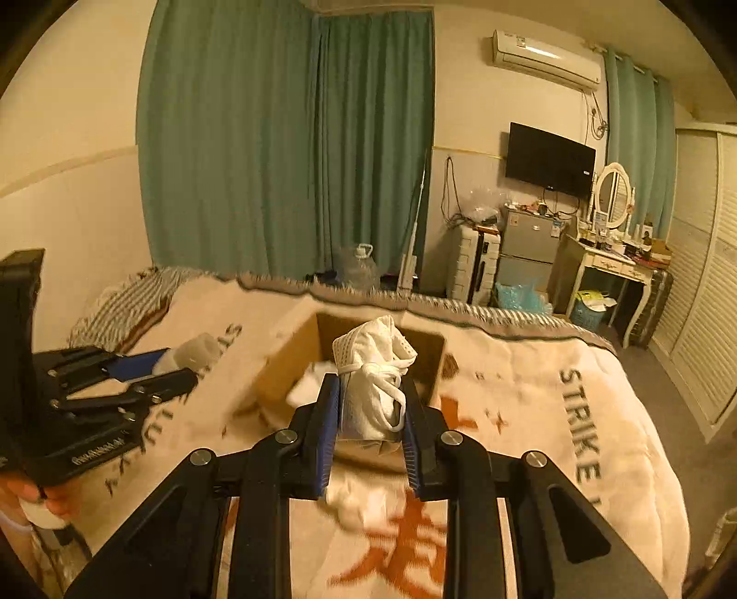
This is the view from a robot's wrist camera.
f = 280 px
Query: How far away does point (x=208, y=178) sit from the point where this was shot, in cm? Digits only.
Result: 108
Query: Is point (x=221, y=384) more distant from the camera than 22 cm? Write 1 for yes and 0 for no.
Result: 1
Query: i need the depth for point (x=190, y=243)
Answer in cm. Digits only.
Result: 107
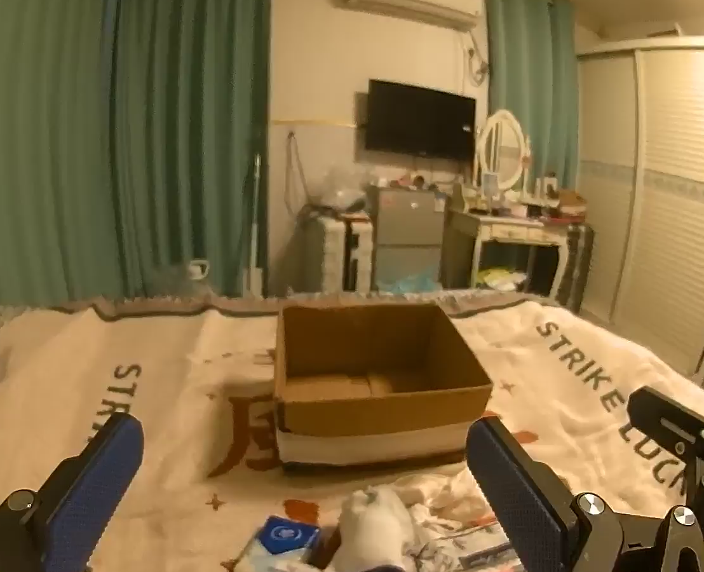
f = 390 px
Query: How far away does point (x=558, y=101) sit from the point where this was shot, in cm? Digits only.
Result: 237
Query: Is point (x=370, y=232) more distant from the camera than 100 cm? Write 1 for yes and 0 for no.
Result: 1
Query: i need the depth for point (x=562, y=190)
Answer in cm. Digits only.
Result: 235
